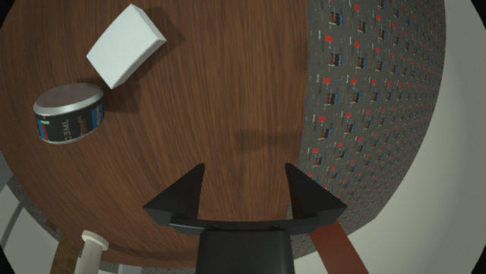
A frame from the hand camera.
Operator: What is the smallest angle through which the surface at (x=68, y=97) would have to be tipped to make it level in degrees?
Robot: 90 degrees
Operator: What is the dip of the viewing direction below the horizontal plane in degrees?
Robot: 57 degrees
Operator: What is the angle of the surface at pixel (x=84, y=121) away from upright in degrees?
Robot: 25 degrees
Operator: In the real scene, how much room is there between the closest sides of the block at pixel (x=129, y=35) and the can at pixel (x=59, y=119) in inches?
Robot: 0.5 inches
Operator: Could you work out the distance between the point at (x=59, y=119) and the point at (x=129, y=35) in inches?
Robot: 3.6 inches
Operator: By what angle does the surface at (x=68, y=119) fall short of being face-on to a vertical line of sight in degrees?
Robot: 43 degrees
